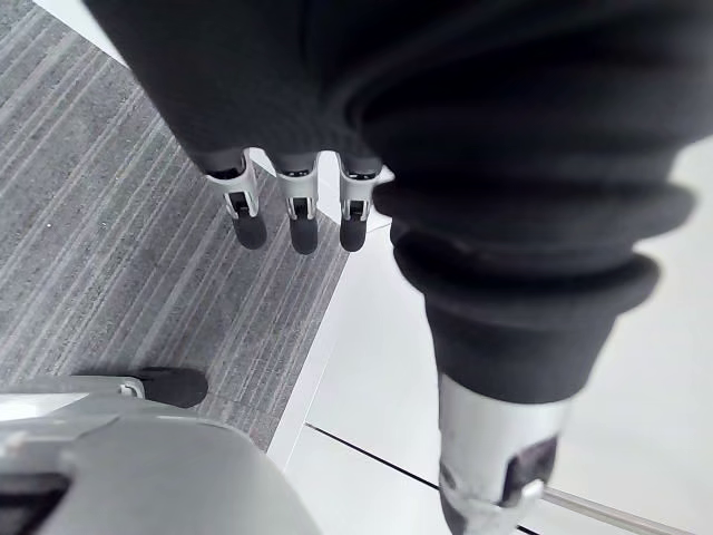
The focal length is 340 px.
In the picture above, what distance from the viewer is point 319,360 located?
0.604m

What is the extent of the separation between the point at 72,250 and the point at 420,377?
50.6cm

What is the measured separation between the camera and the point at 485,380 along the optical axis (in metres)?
0.064

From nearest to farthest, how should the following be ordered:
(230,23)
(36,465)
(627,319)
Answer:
(230,23) < (36,465) < (627,319)

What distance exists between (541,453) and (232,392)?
569mm

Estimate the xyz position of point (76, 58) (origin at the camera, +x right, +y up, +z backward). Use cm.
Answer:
(-41.9, 30.5, -48.3)

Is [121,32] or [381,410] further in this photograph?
[381,410]

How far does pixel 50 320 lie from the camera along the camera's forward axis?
0.446 metres

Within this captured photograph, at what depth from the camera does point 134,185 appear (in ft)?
1.656

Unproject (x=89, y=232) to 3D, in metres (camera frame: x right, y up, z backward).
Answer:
(-0.389, 0.055, -0.475)

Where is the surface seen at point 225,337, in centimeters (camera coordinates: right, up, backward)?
(-23.2, -10.6, -55.2)

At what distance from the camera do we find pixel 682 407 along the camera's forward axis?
0.224 metres

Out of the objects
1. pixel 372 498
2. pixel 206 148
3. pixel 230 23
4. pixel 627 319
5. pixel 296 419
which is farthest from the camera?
pixel 296 419

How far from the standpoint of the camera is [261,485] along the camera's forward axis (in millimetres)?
146

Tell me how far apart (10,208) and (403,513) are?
2.017 feet

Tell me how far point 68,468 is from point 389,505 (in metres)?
0.363

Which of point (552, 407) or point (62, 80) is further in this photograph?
point (62, 80)

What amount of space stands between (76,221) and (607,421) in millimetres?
648

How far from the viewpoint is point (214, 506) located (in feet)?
0.365

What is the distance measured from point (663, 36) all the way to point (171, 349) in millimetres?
596

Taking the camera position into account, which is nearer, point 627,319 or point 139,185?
point 627,319

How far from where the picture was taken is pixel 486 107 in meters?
0.051

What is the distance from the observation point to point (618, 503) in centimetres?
22.7
